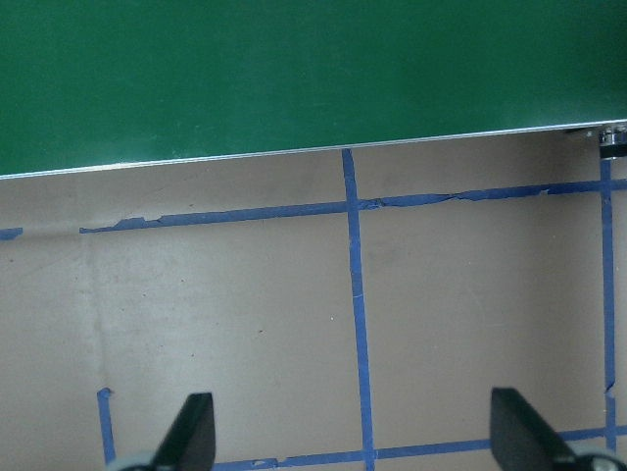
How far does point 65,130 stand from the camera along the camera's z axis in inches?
13.49

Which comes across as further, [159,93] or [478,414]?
[478,414]

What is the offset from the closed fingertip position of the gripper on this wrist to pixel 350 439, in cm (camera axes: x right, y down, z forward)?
(2.2, 14.0, 28.4)

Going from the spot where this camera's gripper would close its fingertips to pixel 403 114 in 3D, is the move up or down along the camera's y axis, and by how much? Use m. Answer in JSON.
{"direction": "up", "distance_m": 0.149}

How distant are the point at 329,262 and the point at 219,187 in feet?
0.404

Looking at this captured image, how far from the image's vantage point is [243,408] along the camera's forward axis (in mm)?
439

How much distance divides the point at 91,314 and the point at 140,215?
105 mm

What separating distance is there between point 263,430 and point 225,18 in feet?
1.197

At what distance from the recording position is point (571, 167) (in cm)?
42.6

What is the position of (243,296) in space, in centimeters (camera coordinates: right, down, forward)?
(-6.8, 5.8, 42.9)

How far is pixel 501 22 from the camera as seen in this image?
1.121 ft

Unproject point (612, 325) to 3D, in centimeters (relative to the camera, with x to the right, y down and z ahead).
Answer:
(28.9, 8.7, 44.1)

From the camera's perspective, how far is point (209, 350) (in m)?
0.433

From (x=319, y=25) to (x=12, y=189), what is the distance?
0.313 m

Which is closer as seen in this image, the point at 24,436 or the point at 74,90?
the point at 74,90

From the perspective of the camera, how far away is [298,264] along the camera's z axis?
1.404 feet

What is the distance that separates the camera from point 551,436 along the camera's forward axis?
0.114 meters

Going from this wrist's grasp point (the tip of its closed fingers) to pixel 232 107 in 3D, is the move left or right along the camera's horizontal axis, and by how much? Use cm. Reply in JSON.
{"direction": "left", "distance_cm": 7.4}

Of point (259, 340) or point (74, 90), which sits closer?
point (74, 90)

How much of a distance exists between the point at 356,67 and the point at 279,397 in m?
0.305

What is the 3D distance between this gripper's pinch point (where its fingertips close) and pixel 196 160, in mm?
240

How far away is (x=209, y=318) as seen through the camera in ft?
1.412

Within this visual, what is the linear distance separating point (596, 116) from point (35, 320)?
1.683 feet

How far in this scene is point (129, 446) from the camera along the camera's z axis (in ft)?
1.440

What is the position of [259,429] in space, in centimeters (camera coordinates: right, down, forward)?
(-5.5, 18.7, 44.1)
